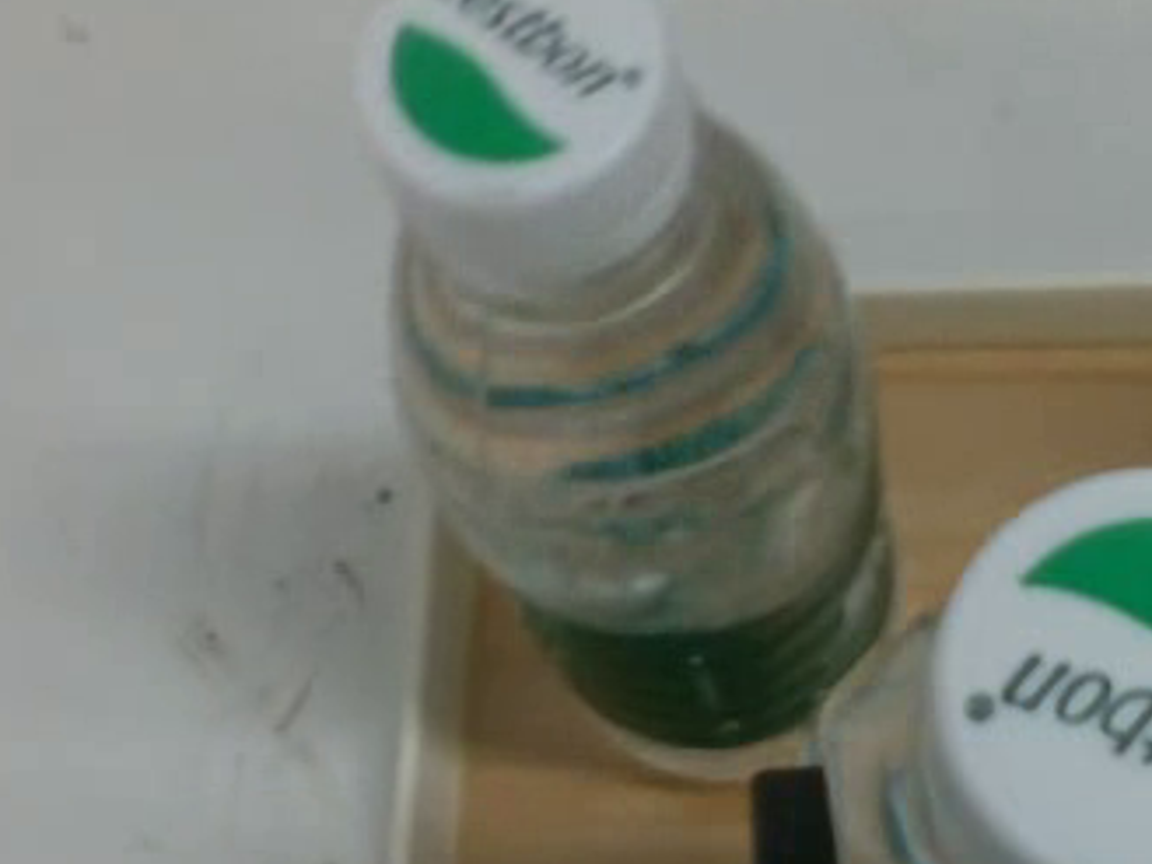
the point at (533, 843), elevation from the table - 0.0in.
